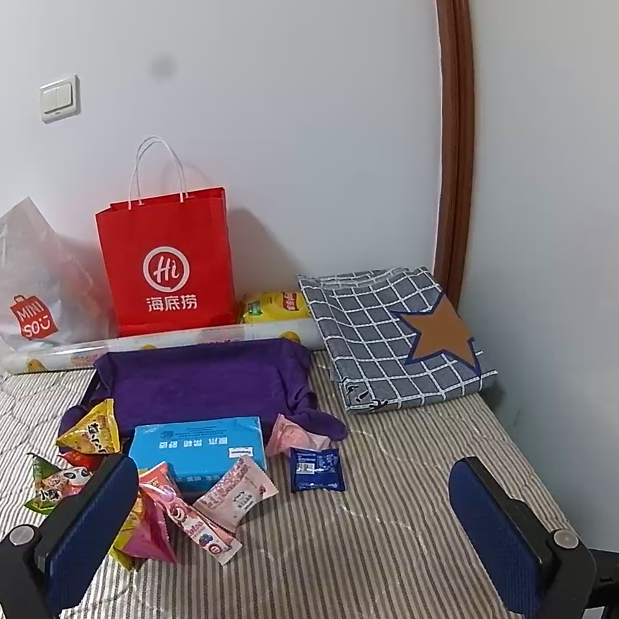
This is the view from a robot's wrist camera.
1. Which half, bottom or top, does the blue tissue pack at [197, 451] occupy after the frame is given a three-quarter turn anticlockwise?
top
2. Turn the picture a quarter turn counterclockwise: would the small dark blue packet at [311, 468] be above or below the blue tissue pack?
above
